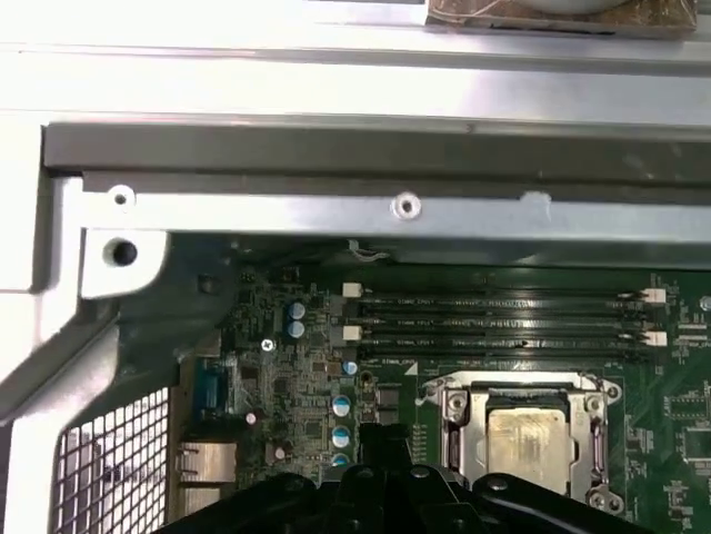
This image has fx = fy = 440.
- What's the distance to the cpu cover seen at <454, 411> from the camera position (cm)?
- 21.6 cm.
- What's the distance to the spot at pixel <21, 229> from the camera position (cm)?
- 7.5 cm.
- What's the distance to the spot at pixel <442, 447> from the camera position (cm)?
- 21.7 cm.
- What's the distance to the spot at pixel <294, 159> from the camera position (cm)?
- 7.6 cm.
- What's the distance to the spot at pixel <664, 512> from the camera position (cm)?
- 22.1 cm.
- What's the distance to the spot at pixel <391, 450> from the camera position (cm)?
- 13.2 cm.
